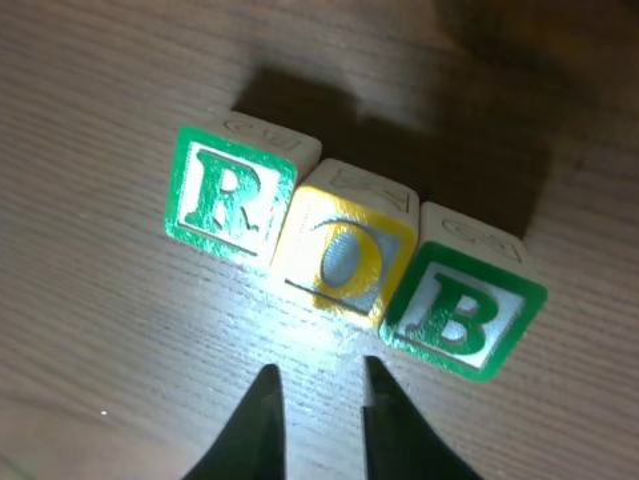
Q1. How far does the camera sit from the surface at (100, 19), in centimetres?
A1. Approx. 12.4 cm.

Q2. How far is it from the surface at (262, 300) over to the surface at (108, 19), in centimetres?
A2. Approx. 9.8 cm.

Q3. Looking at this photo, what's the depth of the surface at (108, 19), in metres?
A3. Approx. 0.124 m.

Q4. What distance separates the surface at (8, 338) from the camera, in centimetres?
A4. Approx. 18.3 cm.

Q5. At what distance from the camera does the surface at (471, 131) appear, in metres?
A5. Approx. 0.115 m.

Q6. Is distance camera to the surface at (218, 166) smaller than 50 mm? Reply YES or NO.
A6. NO.

